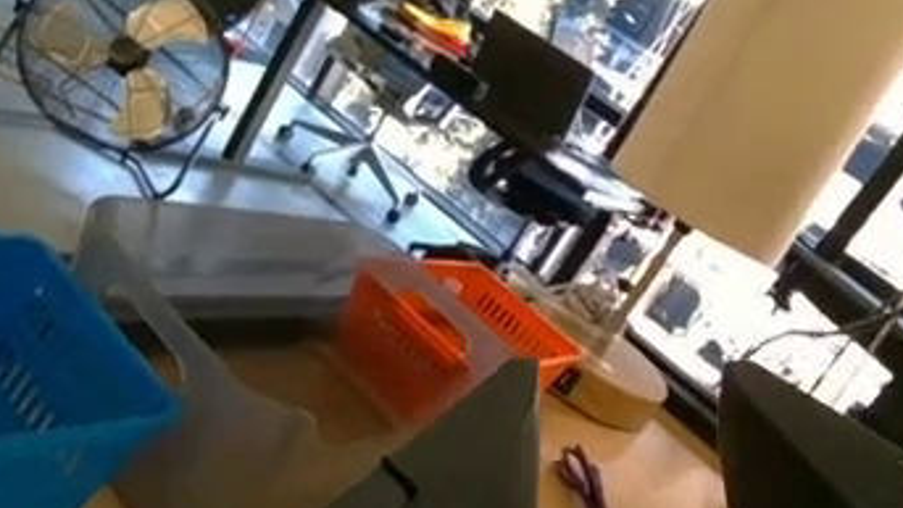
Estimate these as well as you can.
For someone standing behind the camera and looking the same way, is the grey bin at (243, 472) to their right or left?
left

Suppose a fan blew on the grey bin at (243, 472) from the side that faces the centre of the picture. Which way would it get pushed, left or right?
left

